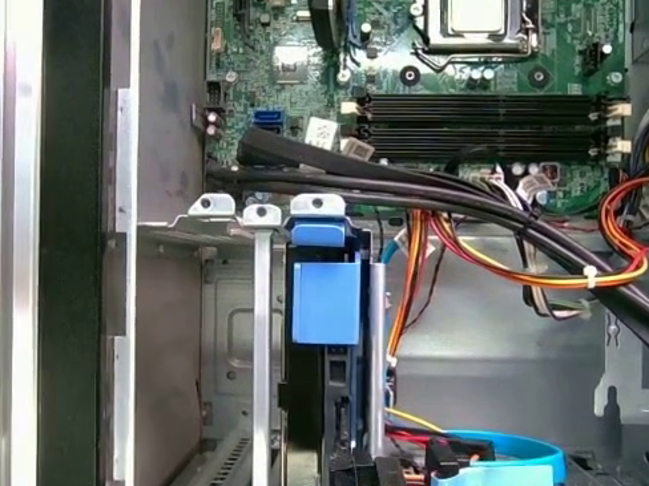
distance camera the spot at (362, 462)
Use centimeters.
14.5 centimetres.
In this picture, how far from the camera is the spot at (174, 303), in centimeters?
27.4 centimetres.
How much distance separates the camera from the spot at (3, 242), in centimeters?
33.9 centimetres.
